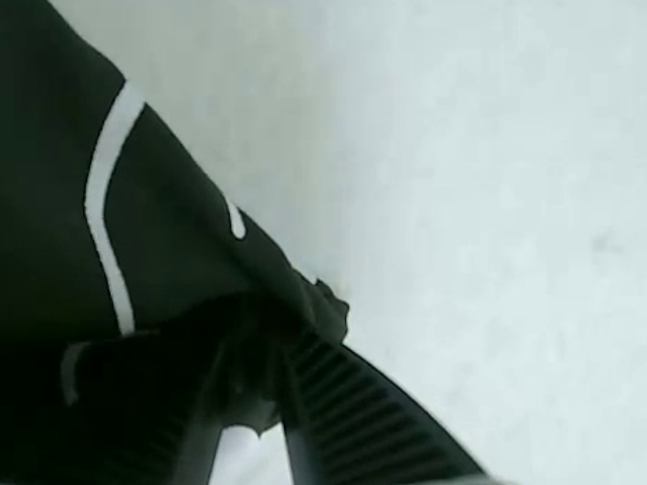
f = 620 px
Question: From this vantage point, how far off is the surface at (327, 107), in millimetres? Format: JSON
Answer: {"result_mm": 126}

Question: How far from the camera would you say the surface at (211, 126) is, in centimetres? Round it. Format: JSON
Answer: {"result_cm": 12}

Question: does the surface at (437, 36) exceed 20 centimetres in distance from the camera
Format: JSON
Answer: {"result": false}

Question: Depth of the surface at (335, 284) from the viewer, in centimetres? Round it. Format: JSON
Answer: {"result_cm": 13}

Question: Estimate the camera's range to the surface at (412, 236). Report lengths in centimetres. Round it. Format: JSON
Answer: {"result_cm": 13}

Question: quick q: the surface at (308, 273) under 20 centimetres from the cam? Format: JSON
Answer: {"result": true}

